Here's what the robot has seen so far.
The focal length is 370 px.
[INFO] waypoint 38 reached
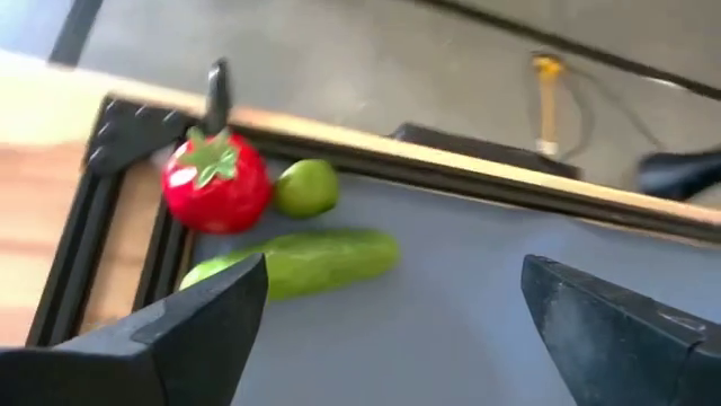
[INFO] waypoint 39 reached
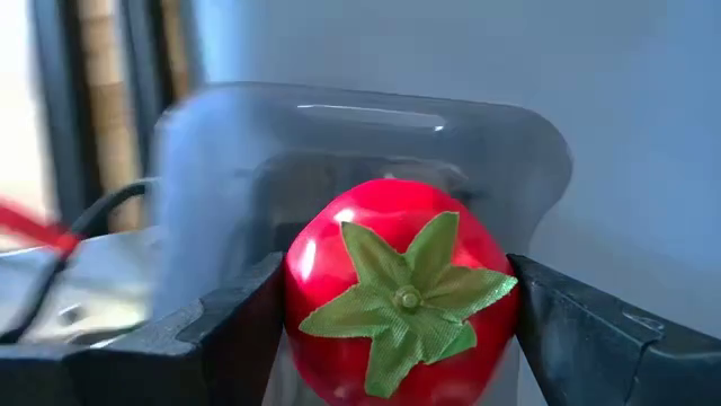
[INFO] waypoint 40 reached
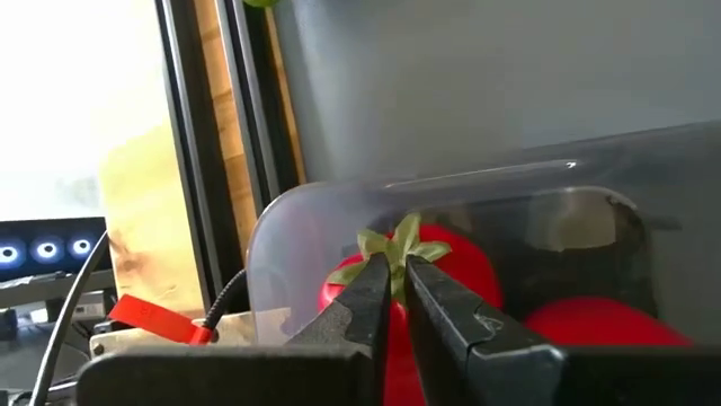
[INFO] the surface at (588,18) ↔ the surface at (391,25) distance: 10.3 cm
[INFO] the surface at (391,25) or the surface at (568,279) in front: the surface at (568,279)
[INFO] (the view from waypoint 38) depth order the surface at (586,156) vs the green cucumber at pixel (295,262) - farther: the surface at (586,156)
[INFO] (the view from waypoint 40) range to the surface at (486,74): 19.3 cm
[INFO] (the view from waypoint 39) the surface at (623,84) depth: 19.7 cm
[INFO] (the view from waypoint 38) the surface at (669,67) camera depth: 195.0 cm
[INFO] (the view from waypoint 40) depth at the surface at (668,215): 14.6 cm
